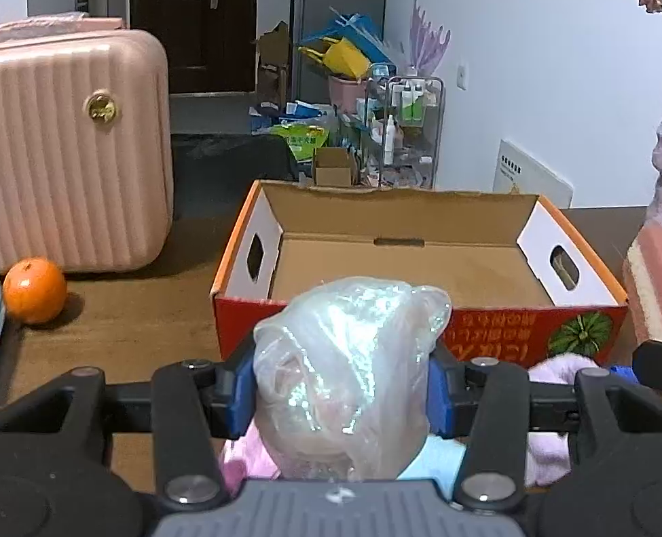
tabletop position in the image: (127, 327)
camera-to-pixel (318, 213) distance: 0.56 metres.
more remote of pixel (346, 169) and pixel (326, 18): Pixel (326, 18).
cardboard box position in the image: (413, 266)
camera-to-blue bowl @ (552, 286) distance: Not found.
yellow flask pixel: No yellow flask in view.
